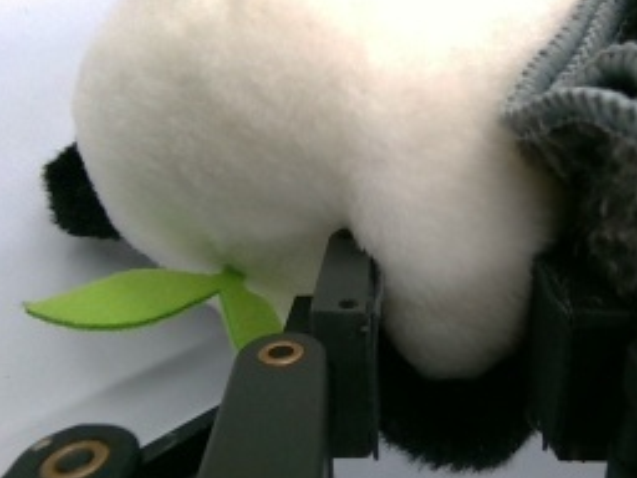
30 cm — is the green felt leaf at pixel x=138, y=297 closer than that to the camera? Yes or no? yes
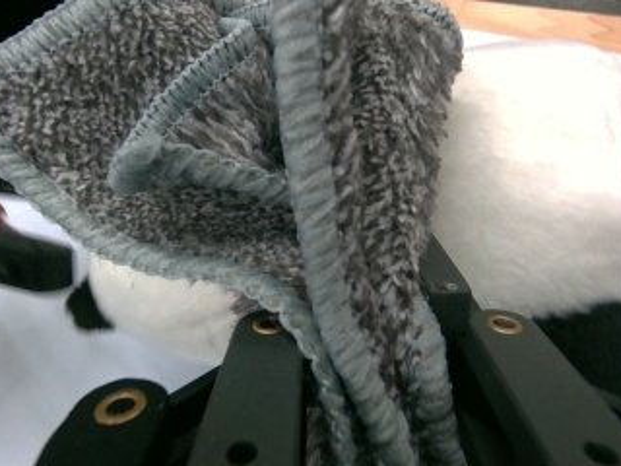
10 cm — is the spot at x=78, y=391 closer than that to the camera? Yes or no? no
